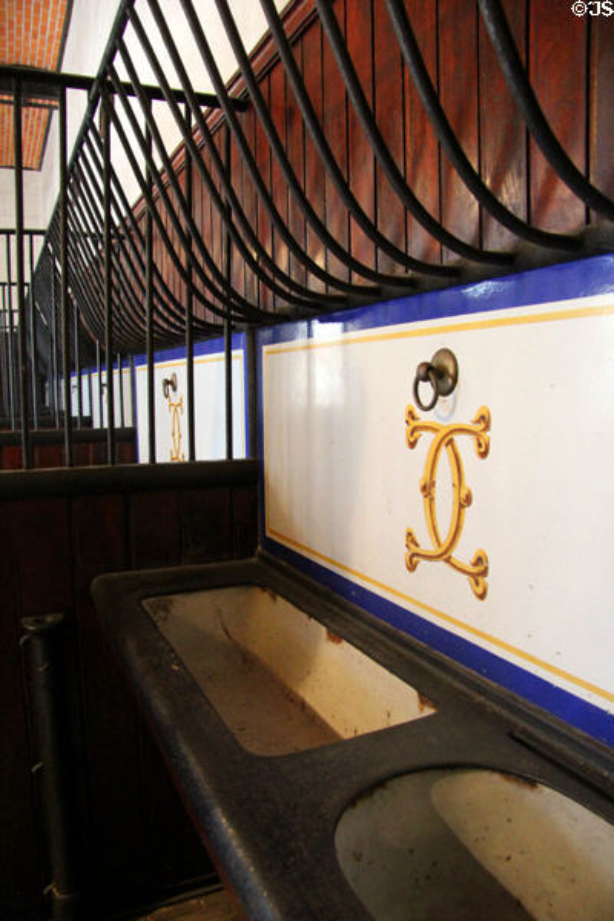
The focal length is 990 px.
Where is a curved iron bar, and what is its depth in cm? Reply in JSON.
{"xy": [221, 201], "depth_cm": 184.9}
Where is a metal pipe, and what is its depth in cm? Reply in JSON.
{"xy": [22, 277], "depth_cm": 206.3}
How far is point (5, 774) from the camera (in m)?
2.053
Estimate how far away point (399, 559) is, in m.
1.725
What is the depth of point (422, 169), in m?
1.613
